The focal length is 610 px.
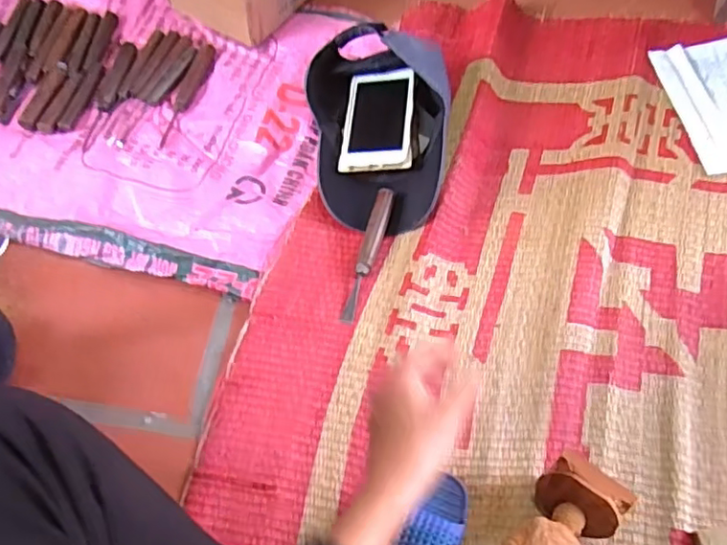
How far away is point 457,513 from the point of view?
22.53 inches

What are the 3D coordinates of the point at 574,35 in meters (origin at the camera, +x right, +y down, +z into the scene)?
(0.301, -0.334, 0.895)

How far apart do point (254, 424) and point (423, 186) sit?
0.340 m

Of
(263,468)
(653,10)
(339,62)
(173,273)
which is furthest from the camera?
(653,10)

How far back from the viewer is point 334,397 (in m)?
0.645

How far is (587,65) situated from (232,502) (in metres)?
0.733

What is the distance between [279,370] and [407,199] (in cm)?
25.5

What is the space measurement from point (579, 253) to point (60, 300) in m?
0.600

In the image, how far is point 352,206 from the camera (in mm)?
738

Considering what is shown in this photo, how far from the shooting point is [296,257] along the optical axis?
2.383ft

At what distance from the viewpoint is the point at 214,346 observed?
0.685 meters

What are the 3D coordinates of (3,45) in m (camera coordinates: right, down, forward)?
(-0.512, -0.320, 0.904)

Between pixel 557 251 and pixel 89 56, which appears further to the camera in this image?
pixel 89 56

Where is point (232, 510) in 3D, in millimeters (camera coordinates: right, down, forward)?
(-129, 235, 588)

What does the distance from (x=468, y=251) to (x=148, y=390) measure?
397mm

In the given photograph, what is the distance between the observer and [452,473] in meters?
0.610

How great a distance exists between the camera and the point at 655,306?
2.270ft

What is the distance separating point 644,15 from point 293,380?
0.729m

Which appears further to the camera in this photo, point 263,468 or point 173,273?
point 173,273

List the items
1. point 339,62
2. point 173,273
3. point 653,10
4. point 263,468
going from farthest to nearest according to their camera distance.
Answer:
1. point 653,10
2. point 339,62
3. point 173,273
4. point 263,468

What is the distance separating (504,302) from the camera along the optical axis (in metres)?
0.697

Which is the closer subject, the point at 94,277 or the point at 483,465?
the point at 483,465

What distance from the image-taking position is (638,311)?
0.686 metres
